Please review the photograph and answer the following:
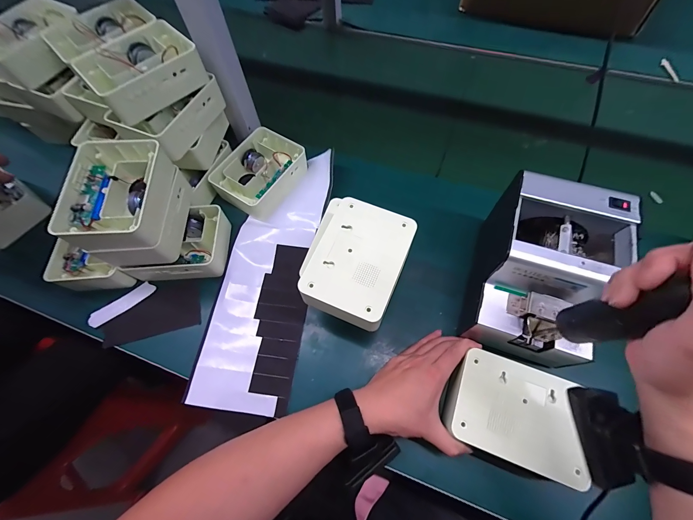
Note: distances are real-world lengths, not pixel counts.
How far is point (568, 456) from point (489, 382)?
94 millimetres

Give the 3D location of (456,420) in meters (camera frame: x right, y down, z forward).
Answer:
(0.121, 0.176, 0.333)

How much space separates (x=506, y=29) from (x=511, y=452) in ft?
3.005

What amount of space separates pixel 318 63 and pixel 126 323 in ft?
2.501

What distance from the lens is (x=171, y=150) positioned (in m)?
0.427

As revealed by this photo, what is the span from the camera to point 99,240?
358 mm

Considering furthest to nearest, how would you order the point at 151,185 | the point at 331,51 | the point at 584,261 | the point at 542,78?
the point at 331,51
the point at 542,78
the point at 151,185
the point at 584,261

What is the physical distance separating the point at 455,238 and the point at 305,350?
0.290 m

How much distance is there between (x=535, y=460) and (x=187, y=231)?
1.760 feet

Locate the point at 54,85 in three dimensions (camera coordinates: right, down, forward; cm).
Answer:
(-46.1, -27.6, 47.8)

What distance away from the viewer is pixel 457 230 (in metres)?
0.494

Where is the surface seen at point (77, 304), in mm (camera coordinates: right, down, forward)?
(-564, 94, 635)

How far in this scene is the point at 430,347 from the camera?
38.8 centimetres

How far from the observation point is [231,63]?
0.454 metres

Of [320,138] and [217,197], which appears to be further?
[320,138]

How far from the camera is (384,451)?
0.340 m

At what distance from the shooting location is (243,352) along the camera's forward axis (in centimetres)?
42.0

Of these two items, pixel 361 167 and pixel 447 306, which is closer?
pixel 447 306

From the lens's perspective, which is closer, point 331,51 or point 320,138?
point 320,138

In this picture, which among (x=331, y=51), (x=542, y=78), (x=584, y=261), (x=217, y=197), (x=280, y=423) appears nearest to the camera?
(x=584, y=261)

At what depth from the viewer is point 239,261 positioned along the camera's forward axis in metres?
0.475

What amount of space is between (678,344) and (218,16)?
0.564 metres

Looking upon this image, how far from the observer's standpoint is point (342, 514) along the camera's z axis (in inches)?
17.40
